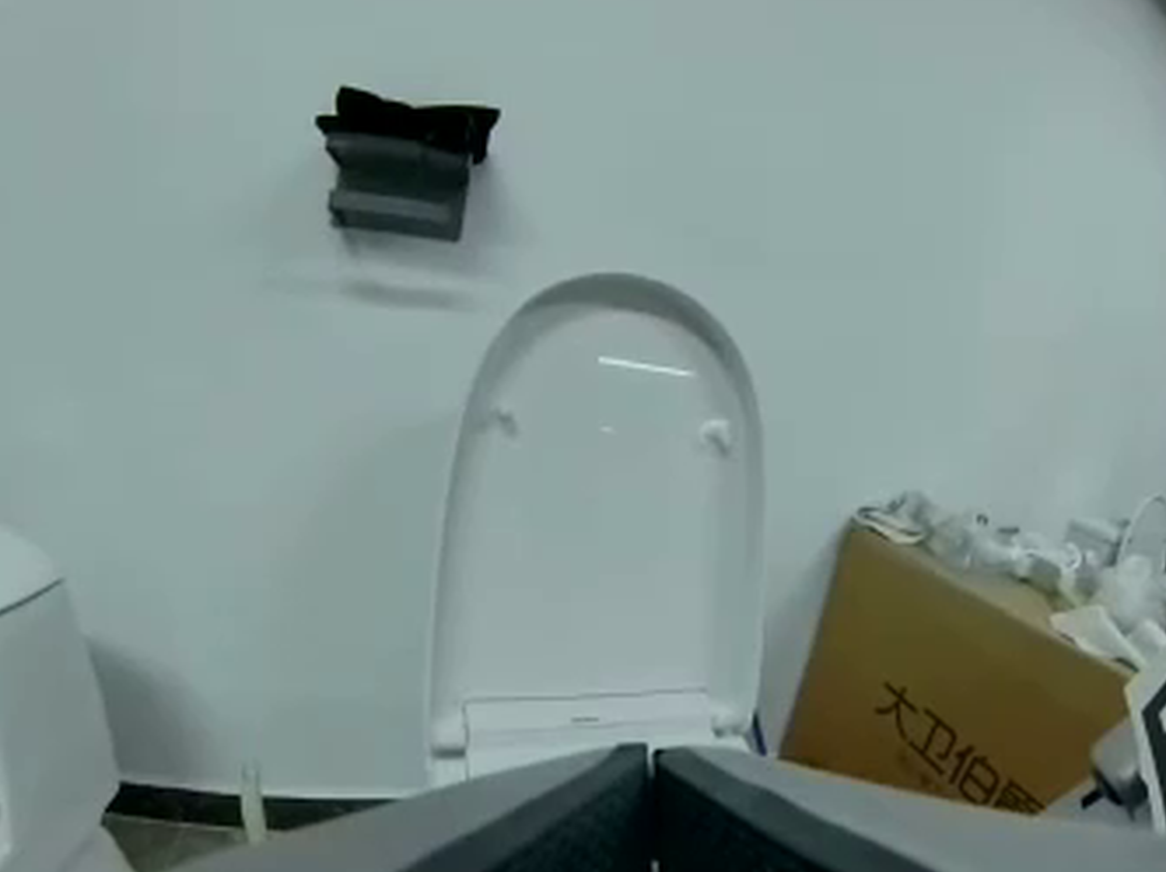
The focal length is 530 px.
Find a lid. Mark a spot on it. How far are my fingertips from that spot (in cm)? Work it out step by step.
Where the fingertips would meet: pixel (684, 735), depth ≈ 11.0 cm
Lid: pixel (604, 502), depth ≈ 60.3 cm
Forward = object depth − fingertip depth = 60.3 − 11.0 = 49.3 cm
Right of the fingertips ≈ -5.9 cm
Down from the fingertips ≈ -4.3 cm
Straight-line distance = √(forward² + right² + down²) = √(49.3² + (-5.9)² + (-4.3)²) = 49.8 cm
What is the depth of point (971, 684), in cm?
68.4
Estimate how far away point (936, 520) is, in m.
0.959
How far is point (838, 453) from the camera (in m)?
0.934
